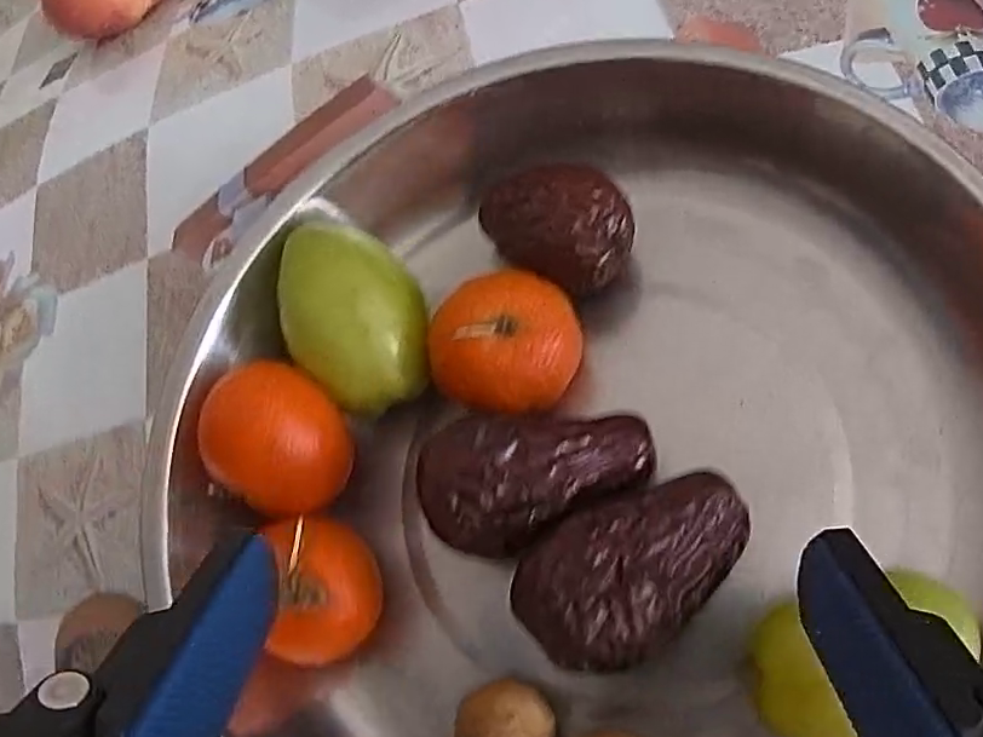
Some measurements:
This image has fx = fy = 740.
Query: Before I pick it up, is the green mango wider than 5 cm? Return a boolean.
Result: false
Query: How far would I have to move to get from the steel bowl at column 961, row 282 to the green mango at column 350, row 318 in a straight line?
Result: approx 15.1 cm
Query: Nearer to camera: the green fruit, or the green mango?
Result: The green fruit is closest.
